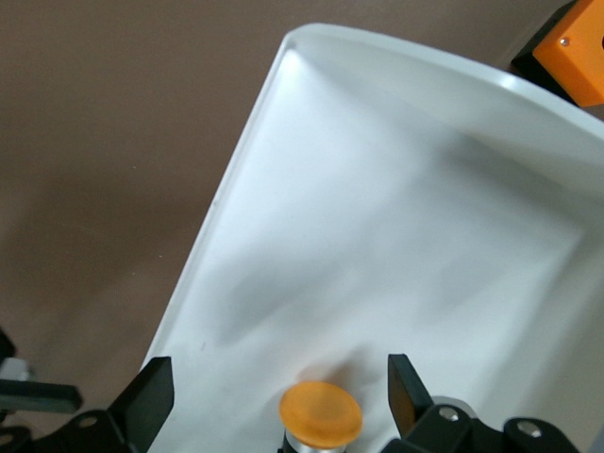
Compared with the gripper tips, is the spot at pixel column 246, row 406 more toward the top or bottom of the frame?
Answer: bottom
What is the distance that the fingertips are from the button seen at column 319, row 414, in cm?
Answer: 3.0 centimetres
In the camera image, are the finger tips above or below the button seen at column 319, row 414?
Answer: above
